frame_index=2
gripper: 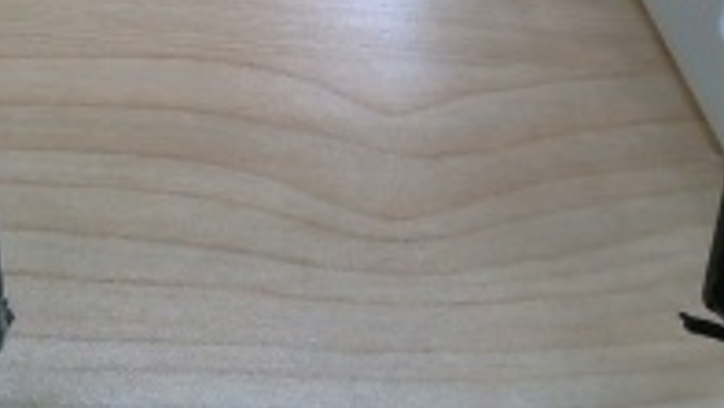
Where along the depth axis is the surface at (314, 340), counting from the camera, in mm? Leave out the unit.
124
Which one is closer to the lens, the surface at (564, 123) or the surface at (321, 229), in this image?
surface at (321, 229)
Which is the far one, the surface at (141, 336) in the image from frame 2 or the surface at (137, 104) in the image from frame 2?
surface at (137, 104) in the image from frame 2
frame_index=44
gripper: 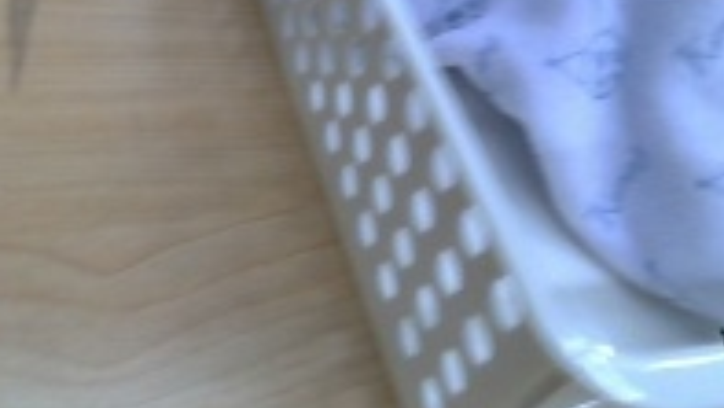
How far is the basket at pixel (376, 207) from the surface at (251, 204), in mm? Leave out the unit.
47
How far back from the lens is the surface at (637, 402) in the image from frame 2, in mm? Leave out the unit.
129
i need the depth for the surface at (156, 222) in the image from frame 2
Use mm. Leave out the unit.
130
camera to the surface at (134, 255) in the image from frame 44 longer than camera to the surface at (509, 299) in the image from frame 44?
yes
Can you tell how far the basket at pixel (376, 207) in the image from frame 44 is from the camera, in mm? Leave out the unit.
194
